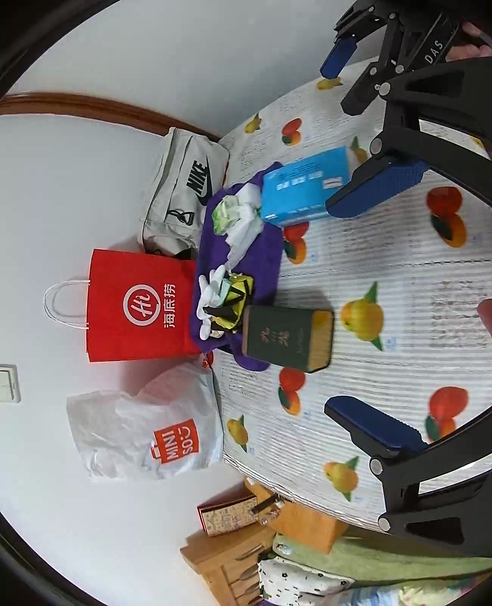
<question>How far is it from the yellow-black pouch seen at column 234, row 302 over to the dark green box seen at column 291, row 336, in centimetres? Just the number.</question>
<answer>17.2</answer>
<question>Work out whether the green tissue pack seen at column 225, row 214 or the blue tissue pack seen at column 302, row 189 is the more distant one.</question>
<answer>green tissue pack</answer>
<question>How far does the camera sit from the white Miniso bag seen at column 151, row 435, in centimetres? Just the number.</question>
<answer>33.4</answer>
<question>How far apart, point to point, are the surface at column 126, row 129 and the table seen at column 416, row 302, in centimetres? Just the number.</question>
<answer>89.6</answer>
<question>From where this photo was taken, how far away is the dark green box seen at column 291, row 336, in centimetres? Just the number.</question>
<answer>28.8</answer>
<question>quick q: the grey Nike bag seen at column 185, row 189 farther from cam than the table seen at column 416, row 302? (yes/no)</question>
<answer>Yes.</answer>
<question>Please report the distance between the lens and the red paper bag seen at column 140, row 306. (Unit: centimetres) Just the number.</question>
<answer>43.3</answer>
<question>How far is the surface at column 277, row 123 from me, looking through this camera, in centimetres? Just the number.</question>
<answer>41.3</answer>
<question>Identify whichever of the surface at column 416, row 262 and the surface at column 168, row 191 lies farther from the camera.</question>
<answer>surface at column 168, row 191</answer>
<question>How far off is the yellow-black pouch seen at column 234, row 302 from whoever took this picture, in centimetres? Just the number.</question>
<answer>42.9</answer>
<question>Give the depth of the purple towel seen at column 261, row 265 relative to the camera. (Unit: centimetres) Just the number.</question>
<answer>36.8</answer>
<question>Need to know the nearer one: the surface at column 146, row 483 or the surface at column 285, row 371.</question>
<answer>surface at column 285, row 371</answer>
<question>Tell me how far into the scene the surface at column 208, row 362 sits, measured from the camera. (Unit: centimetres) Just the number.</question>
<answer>52.1</answer>
